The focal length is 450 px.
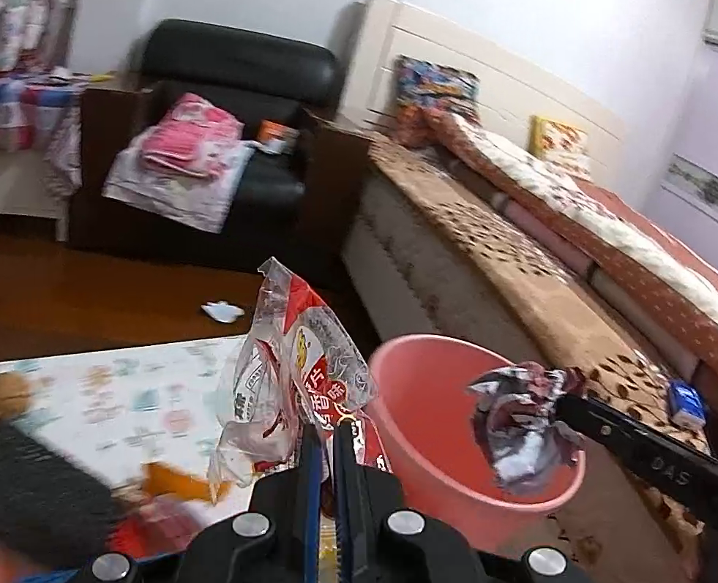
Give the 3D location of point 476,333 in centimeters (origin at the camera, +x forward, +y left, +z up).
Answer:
(83.7, -22.3, -7.7)

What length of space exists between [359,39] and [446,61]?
404mm

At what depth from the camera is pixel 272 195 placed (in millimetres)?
1327

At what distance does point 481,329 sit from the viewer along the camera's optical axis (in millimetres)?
825

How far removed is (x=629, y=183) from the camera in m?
2.51

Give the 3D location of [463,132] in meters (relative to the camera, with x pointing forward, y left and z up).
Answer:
(1.442, -0.359, 0.544)

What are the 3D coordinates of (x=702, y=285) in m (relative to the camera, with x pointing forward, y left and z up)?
(0.653, -0.634, 0.025)

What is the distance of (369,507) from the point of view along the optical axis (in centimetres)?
8.5

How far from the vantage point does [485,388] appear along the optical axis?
0.764ft

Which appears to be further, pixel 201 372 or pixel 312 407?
pixel 201 372

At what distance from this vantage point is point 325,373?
145 mm

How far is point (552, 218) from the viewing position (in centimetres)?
101.0

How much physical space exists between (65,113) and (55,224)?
474 mm

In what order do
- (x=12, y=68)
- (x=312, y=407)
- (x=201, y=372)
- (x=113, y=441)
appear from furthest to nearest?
(x=12, y=68) → (x=201, y=372) → (x=113, y=441) → (x=312, y=407)

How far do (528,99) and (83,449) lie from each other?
2289 millimetres

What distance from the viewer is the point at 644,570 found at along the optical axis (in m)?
0.40

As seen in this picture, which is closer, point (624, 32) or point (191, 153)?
point (191, 153)

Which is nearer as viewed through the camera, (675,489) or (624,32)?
(675,489)

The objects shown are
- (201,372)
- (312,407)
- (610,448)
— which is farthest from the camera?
(201,372)

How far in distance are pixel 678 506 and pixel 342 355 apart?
519mm

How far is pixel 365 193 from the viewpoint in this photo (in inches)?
55.79

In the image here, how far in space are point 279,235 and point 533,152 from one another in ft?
4.63

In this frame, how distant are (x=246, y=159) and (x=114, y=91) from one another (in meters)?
0.47
